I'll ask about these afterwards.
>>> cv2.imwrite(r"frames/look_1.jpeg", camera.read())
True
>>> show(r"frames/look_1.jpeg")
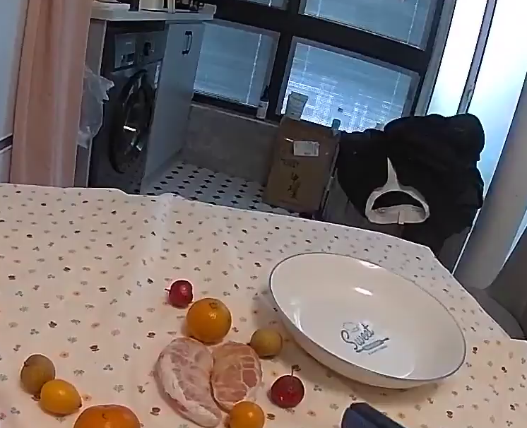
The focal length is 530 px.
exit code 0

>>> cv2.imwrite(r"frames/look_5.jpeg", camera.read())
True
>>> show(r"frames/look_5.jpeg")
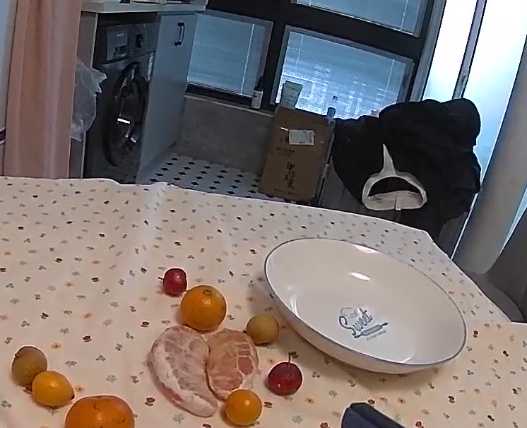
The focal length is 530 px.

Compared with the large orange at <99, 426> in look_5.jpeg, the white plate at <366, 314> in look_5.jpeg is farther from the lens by 0.25 meters.
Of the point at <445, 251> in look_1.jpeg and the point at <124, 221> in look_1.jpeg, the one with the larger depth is the point at <445, 251> in look_1.jpeg.
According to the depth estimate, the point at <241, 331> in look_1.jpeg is 0.48 meters from the camera.
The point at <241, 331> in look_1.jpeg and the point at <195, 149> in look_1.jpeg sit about 2.70 meters from each other.
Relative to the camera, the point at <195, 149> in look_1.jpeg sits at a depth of 3.10 meters.
